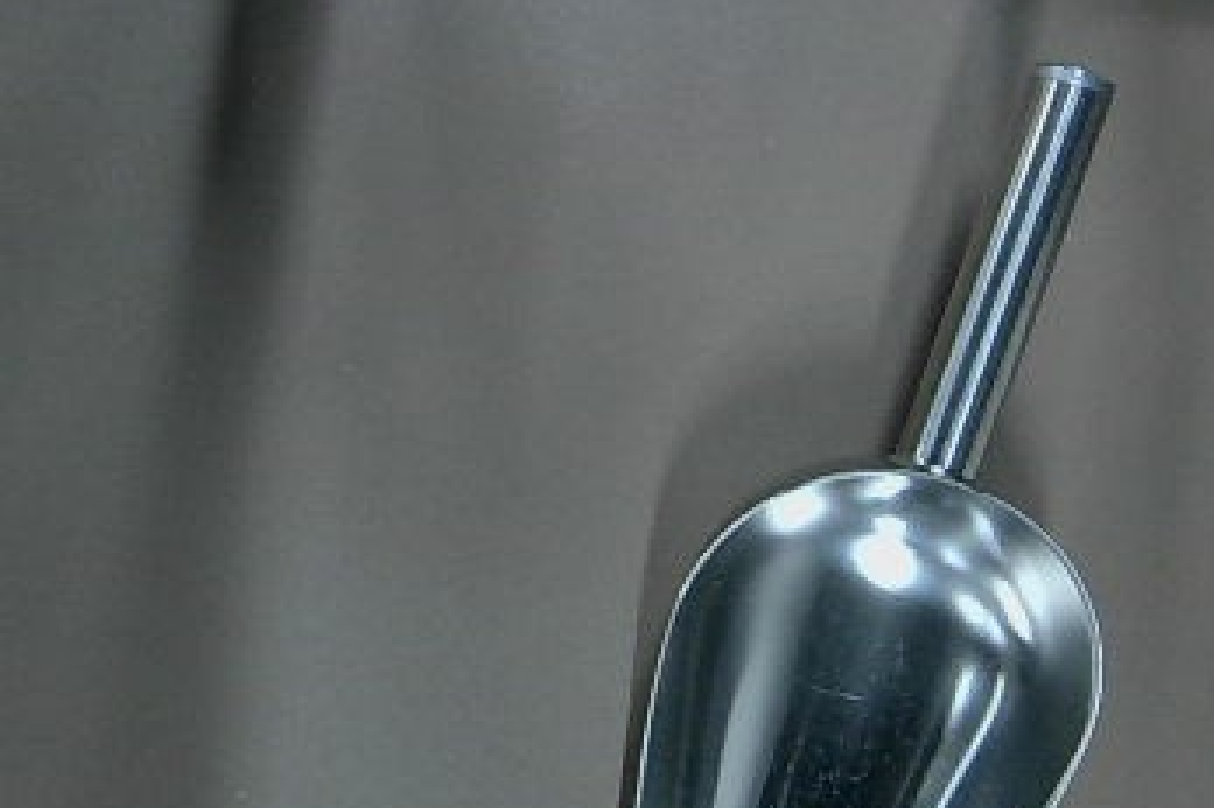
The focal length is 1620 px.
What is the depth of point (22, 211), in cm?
39.9
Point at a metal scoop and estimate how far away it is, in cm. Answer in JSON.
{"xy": [879, 666], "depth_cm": 36.7}
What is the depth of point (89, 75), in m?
0.401
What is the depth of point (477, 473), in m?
0.398
